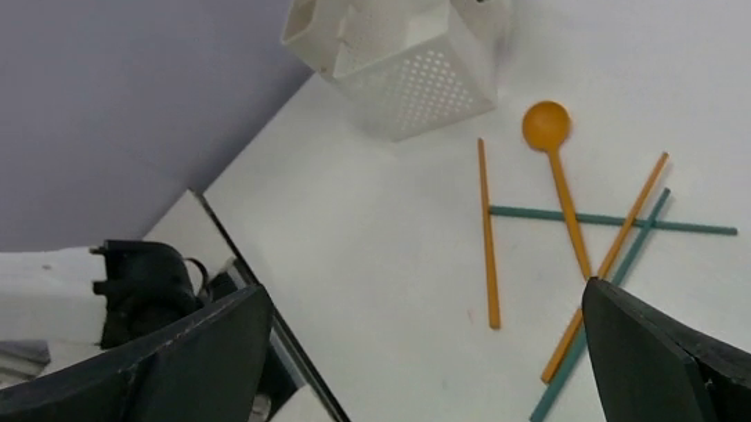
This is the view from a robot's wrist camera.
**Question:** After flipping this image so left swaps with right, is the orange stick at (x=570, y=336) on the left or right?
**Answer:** left

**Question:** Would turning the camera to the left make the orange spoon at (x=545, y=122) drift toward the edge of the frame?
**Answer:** yes

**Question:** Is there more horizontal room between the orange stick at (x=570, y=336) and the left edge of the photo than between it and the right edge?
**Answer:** yes

